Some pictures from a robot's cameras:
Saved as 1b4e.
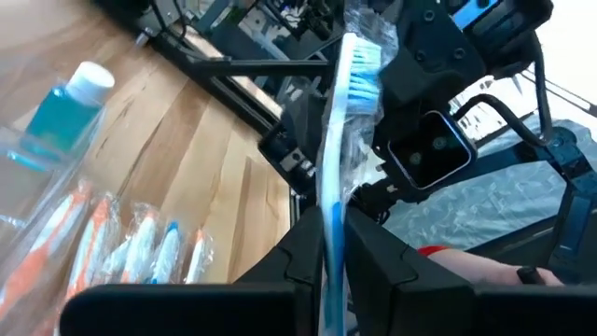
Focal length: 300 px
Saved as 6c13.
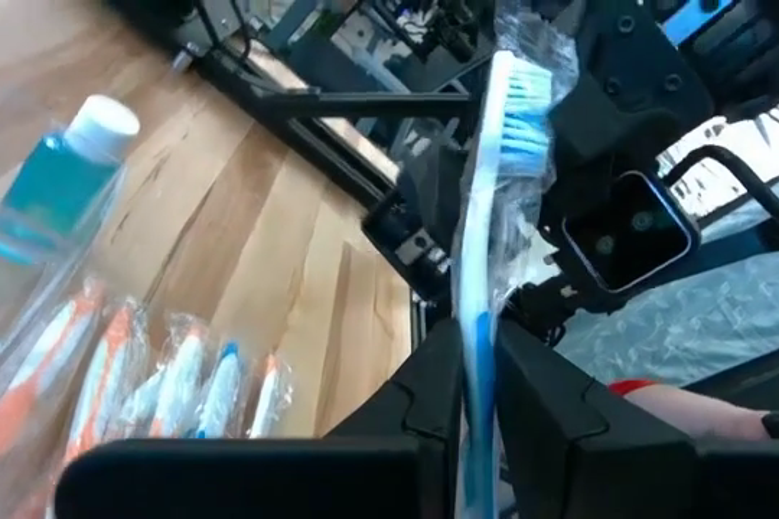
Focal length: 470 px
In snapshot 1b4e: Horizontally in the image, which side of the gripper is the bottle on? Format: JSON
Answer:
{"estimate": "left"}
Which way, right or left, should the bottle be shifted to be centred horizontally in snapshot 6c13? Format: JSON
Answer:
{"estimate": "right"}
